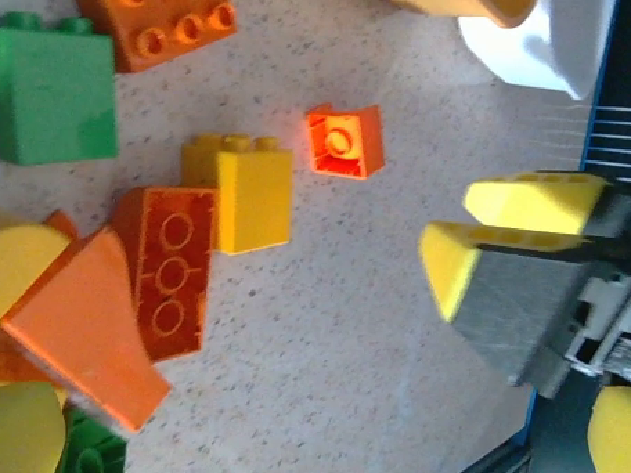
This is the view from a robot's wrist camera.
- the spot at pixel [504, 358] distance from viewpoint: 20.4cm
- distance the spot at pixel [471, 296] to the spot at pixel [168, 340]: 11.4cm
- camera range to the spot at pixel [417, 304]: 39.5cm
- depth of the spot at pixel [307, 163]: 27.2cm
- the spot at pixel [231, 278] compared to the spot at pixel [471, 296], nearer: the spot at pixel [471, 296]
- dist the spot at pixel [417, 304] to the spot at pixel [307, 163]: 16.9cm
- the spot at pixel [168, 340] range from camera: 19.7cm
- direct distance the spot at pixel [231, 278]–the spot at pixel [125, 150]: 7.9cm
